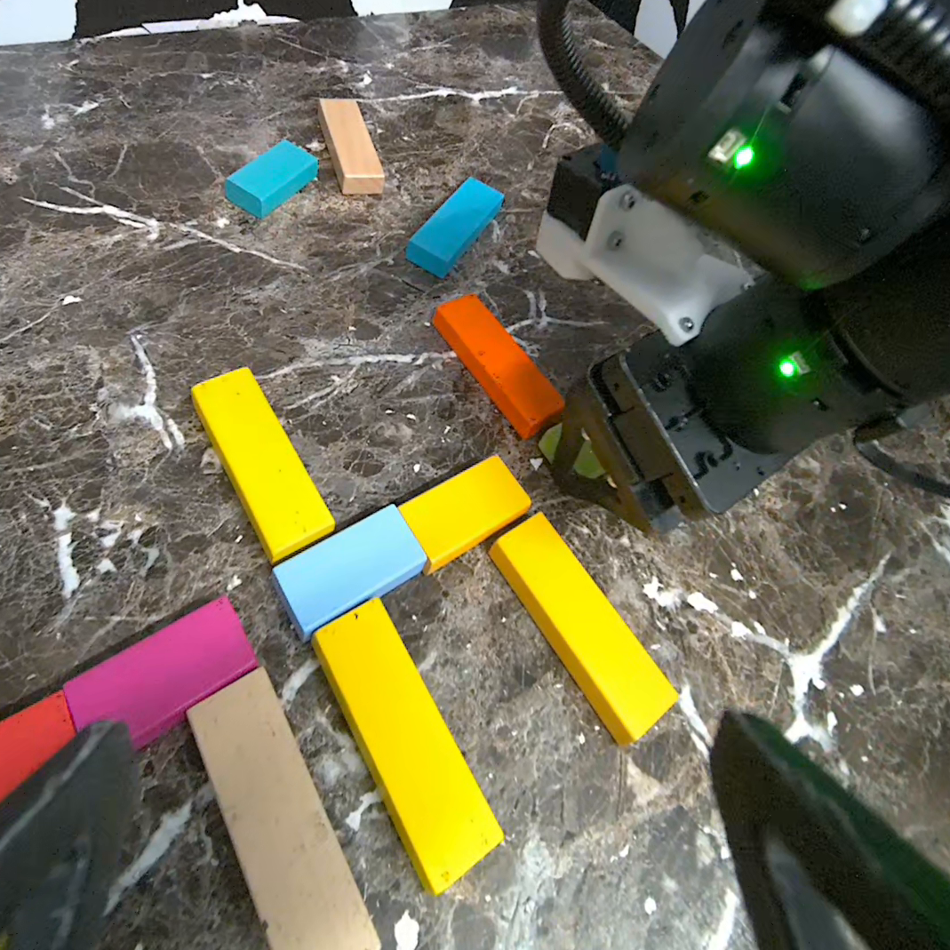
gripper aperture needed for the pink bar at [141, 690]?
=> Approximately 30 mm.
